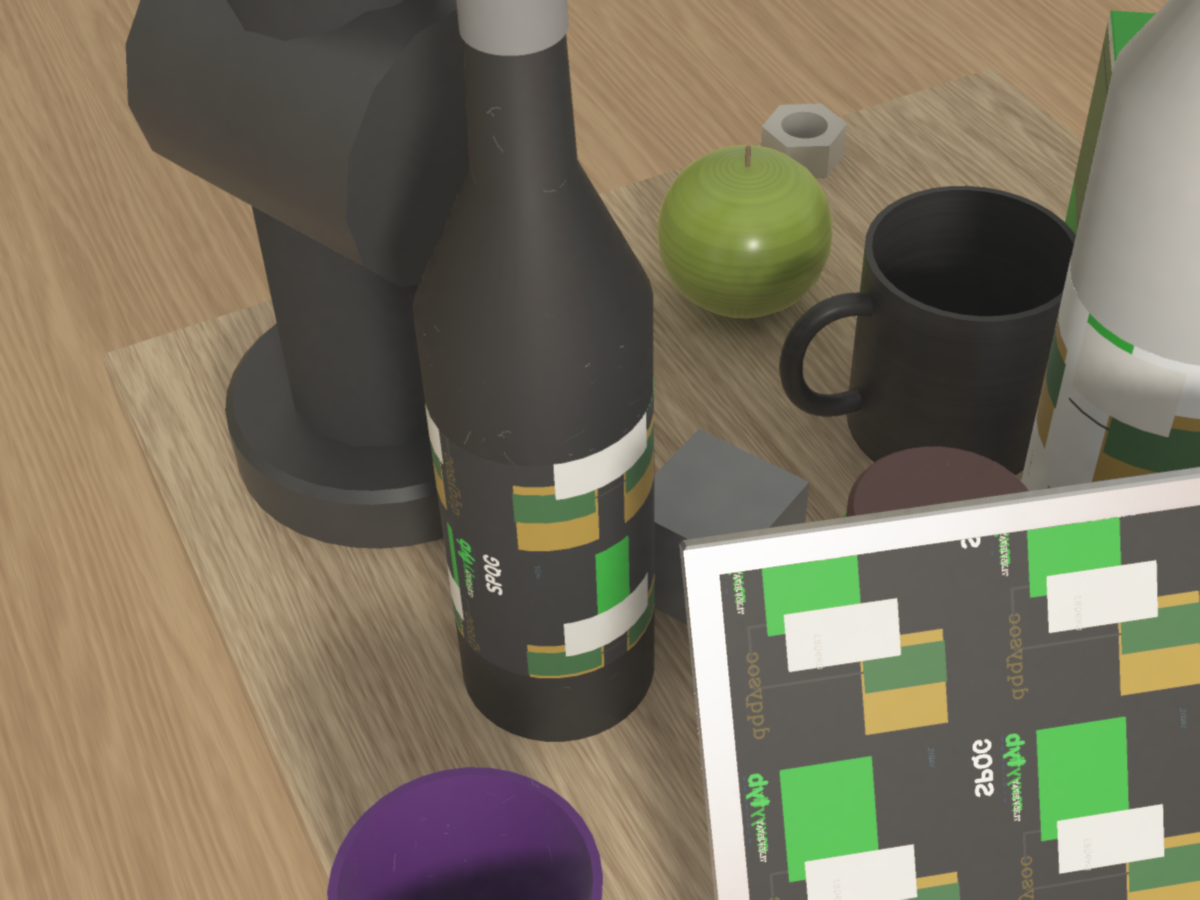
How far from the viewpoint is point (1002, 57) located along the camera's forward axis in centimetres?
216.7

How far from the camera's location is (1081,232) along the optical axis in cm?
56.4

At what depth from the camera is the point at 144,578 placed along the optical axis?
1.579m

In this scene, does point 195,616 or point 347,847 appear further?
point 195,616

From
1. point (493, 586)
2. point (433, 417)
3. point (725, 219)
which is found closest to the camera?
point (433, 417)

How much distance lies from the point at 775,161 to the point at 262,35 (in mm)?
274

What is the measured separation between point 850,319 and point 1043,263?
0.112 m

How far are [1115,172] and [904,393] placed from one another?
0.181 metres

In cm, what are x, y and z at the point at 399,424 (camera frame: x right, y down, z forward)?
(-8.3, -1.1, 69.1)

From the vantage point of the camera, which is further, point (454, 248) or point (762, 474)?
point (762, 474)

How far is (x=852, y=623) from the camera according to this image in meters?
0.475

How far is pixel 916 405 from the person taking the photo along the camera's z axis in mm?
694

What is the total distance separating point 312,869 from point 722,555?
38.56 inches

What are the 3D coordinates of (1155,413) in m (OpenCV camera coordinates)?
(0.187, -0.012, 0.564)

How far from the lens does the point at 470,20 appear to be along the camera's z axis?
1.463 feet

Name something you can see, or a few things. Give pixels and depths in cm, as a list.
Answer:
- mug (937, 352): 66.9 cm
- bottle (539, 400): 50.7 cm

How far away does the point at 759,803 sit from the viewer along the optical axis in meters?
0.485

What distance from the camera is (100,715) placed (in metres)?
1.469
